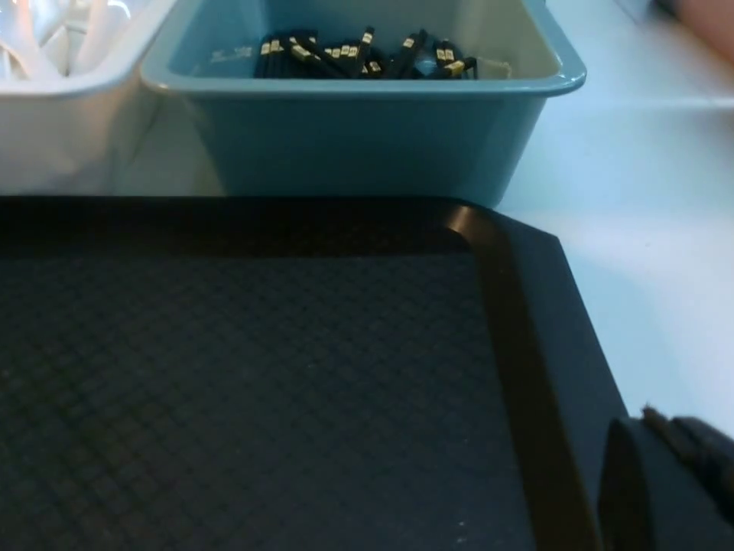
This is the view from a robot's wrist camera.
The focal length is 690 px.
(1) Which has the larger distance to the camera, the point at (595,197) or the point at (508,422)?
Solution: point at (595,197)
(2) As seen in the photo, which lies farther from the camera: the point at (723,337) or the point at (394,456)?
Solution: point at (723,337)
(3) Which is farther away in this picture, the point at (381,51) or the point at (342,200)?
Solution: point at (381,51)
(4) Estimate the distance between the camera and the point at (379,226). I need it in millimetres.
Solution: 390
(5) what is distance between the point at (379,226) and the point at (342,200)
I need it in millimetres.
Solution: 29
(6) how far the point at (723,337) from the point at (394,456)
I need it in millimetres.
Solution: 176
